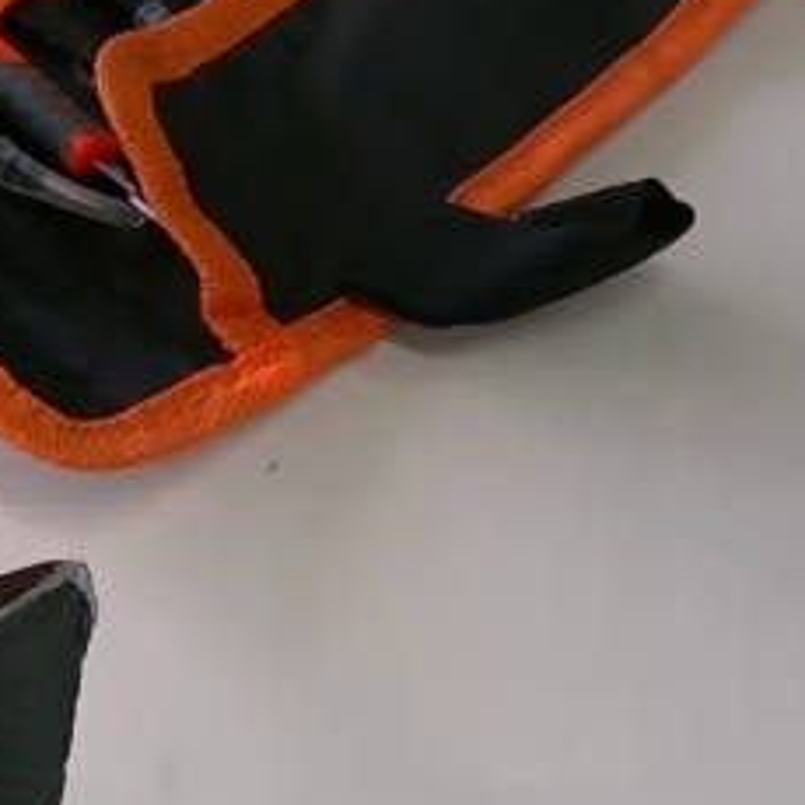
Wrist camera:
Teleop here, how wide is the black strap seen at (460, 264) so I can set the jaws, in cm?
1.6 centimetres.
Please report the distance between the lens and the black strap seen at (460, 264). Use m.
0.220 metres.
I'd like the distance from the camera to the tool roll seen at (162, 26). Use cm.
23.0 centimetres.
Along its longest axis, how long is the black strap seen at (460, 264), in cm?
5.4 centimetres.
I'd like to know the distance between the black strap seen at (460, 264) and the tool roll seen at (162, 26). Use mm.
65 millimetres.
